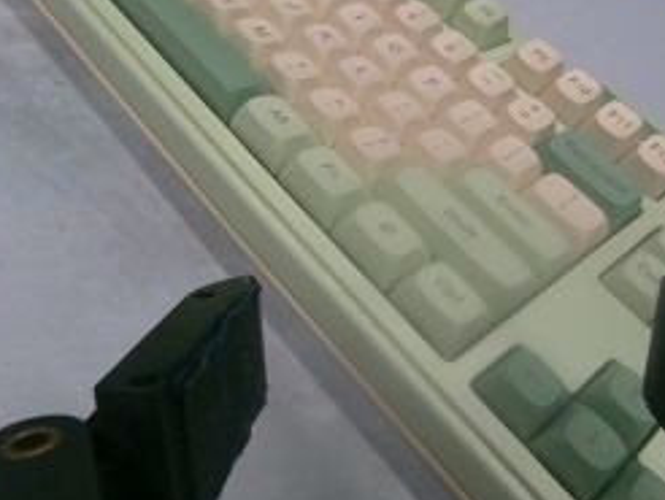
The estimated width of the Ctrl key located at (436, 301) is 22 millimetres.
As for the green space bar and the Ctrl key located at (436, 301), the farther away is the green space bar.
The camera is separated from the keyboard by 165 millimetres.
